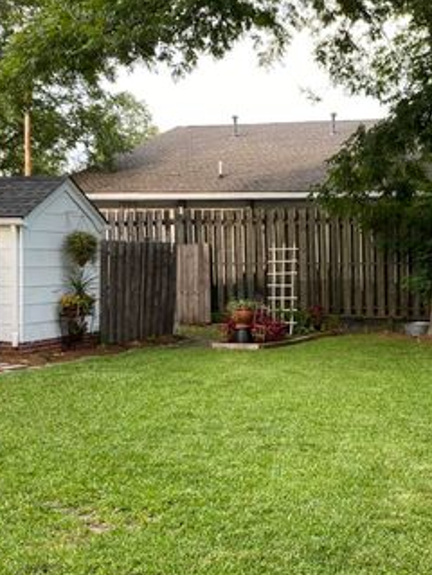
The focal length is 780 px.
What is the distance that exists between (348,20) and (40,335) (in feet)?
23.2

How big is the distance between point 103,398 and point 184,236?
26.5ft

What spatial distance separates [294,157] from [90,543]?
49.5 feet

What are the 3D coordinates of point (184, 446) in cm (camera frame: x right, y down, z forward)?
(-21, 108, 529)

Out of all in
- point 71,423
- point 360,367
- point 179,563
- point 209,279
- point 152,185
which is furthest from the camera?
point 152,185

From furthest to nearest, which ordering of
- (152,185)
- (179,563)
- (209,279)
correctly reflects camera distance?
(152,185), (209,279), (179,563)

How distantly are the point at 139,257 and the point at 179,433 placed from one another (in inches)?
272

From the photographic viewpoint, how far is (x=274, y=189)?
52.7ft

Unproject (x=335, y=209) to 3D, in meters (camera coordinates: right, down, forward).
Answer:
(2.05, -1.33, 13.15)

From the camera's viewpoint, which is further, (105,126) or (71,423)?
(105,126)

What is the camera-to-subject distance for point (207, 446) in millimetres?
5272

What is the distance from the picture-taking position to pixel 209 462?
4.86 m

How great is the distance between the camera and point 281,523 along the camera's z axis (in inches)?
147

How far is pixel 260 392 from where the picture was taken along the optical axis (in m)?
7.35

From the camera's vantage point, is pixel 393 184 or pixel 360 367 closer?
pixel 360 367

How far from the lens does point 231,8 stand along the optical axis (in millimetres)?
10486

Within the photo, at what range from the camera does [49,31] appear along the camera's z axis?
11.1 metres

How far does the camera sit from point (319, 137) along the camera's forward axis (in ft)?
62.2

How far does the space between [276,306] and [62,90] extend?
457 inches

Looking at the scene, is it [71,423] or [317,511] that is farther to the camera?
[71,423]

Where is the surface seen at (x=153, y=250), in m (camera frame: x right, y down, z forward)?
(-0.98, -0.59, 12.70)

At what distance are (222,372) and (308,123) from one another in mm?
12921

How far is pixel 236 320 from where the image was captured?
1117 cm
